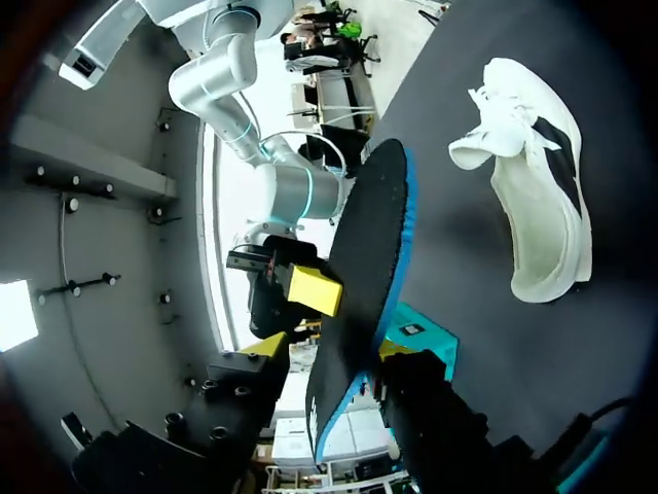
The spot at (x=279, y=85) sits 3.0 m from the camera.
From the camera, the spot at (x=167, y=141) is more distant than the spot at (x=413, y=105) by 2.0 m.
Relative to the camera, the spot at (x=152, y=221) is deeper than the spot at (x=399, y=91) by 1.9 m.
From where the picture was taken, the spot at (x=194, y=154) is about 2.6 m away.
